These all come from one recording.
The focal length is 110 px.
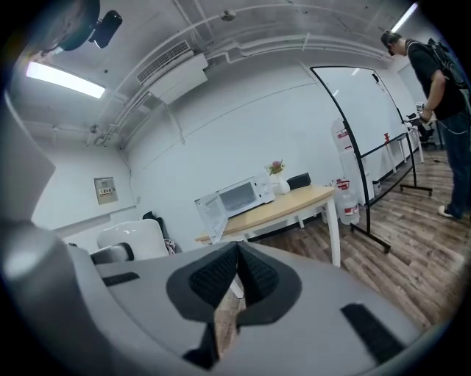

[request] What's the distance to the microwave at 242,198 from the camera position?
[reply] 3.1 ft
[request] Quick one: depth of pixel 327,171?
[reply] 4.8 ft
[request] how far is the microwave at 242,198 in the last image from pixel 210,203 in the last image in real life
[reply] 1.2 ft
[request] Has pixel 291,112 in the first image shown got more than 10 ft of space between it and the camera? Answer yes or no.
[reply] no
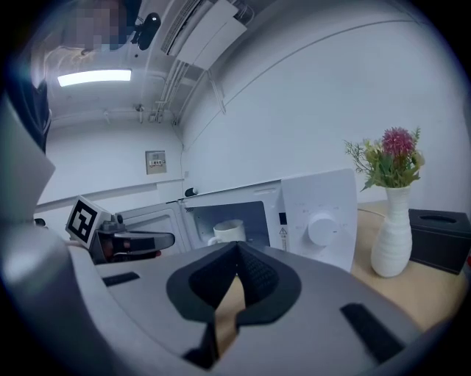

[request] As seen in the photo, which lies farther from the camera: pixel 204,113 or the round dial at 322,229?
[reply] pixel 204,113
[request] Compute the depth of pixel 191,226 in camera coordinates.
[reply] 1.2 ft
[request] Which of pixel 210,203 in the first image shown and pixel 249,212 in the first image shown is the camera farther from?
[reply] pixel 249,212 in the first image shown
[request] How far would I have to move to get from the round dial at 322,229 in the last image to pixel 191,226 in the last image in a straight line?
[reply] 1.3 ft
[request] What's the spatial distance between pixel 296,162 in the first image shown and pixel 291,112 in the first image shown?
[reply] 2.7 ft
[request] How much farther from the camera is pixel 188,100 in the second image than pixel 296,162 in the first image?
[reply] 1.5 ft
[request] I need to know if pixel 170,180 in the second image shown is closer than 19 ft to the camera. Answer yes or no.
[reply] yes
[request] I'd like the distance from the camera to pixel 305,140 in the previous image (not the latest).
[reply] 4.9 ft
